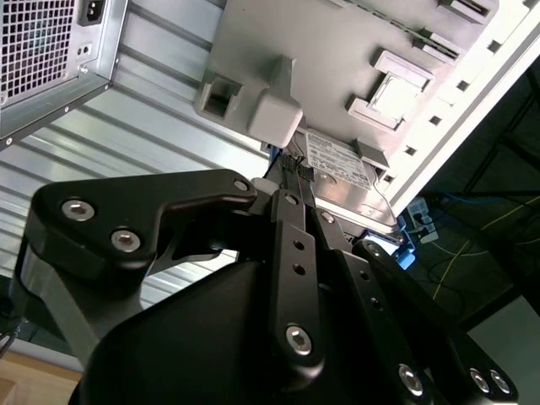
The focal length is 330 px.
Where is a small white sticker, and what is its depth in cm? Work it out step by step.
Pixel: (331, 158)
Endpoints: (307, 148), (367, 174)
Span in pixels = sqrt((367 - 307)^2 + (174 - 148)^2) = 65 px
Actual span: about 6.1 cm
Distance = focal length * actual span / span in pixels = 330 * 6.1 / 65 = 31.0 cm
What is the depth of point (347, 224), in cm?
23.5
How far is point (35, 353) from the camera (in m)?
0.98
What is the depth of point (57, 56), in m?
0.26
